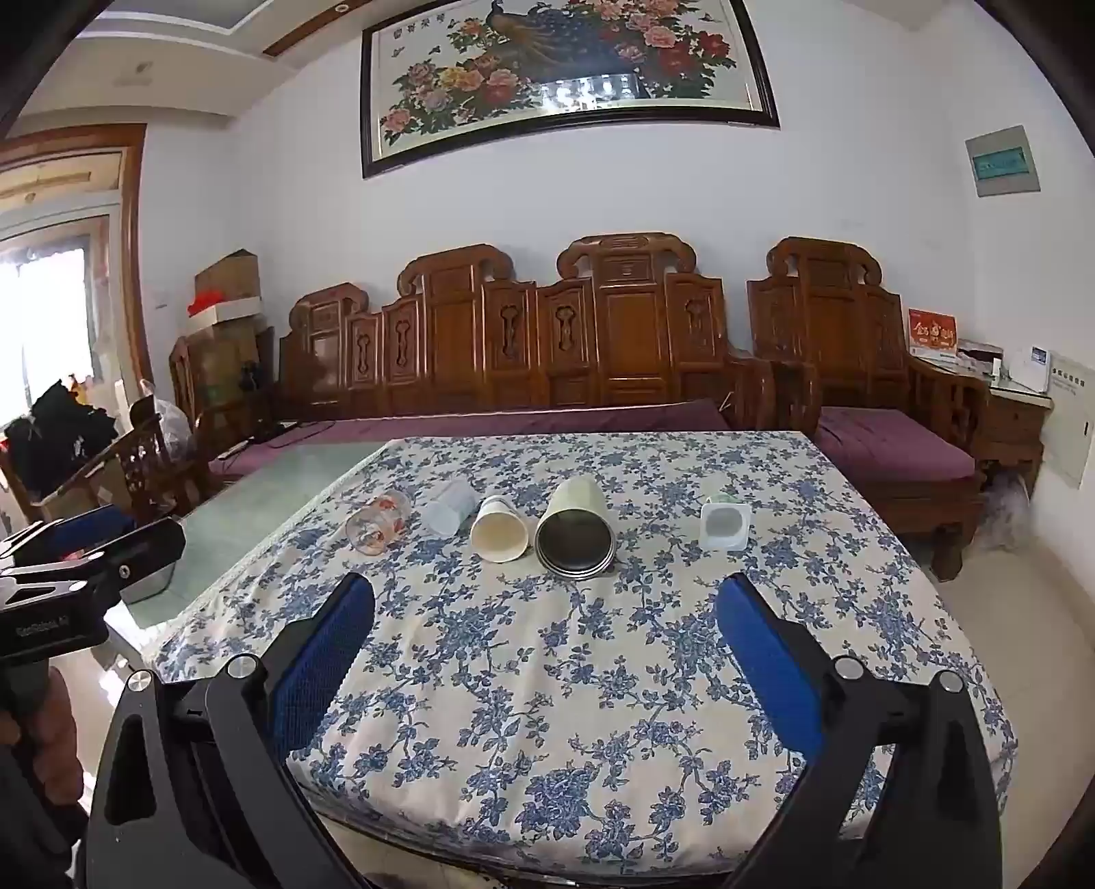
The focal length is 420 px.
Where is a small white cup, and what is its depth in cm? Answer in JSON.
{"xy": [454, 501], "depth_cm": 59.4}
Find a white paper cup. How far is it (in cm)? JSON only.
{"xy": [499, 532], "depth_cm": 51.9}
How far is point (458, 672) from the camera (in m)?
0.358
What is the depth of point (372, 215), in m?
1.589
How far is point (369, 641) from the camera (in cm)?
39.5
